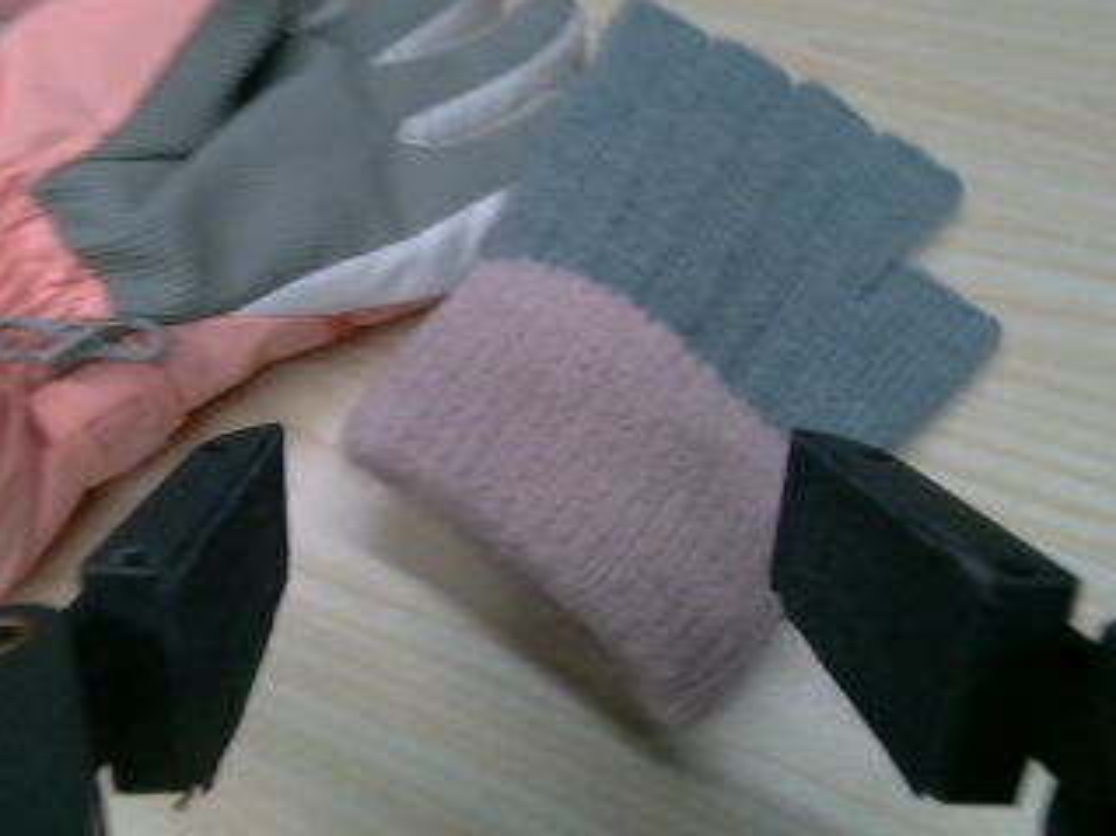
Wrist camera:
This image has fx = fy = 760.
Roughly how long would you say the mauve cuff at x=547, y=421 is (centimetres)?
Around 8.1 centimeters long.
